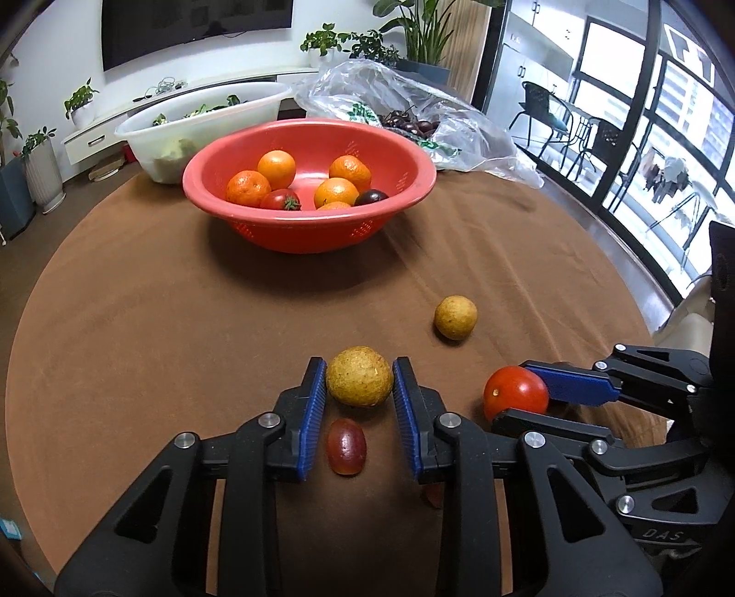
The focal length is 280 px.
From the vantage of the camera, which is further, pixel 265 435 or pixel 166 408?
pixel 166 408

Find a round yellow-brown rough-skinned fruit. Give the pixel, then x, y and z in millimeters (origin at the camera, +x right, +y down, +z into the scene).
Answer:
(359, 377), at (0, 32, 106)

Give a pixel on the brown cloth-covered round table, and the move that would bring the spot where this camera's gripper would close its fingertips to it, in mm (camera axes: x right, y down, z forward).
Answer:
[161, 331], offset (-125, -11, 18)

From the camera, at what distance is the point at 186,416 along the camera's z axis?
4.70 inches

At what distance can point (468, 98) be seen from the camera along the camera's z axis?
192.4cm

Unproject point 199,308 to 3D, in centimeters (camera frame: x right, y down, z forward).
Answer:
(-10.3, 0.9, 16.3)

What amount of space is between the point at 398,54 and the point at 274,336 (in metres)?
2.429

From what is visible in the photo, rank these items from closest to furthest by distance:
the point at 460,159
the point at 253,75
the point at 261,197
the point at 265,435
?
the point at 265,435 < the point at 261,197 < the point at 460,159 < the point at 253,75

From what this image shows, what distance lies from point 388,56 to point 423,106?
5.915ft

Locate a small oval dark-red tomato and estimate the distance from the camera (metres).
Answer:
[346, 446], 0.110 metres

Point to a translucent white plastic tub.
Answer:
(138, 133)

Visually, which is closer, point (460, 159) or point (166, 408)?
point (166, 408)

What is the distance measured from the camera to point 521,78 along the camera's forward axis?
186.7cm

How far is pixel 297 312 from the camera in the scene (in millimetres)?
171

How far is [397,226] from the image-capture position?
235 mm

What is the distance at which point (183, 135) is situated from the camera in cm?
20.0

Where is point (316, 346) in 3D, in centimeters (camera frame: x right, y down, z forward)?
(-2.4, 2.9, 15.7)

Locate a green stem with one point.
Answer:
(293, 204)

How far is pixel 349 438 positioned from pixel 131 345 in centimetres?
14.8

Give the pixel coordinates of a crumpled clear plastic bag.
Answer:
[478,138]

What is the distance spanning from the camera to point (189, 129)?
19.7 centimetres

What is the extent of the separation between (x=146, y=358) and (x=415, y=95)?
0.426m

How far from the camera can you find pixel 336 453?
0.357 feet
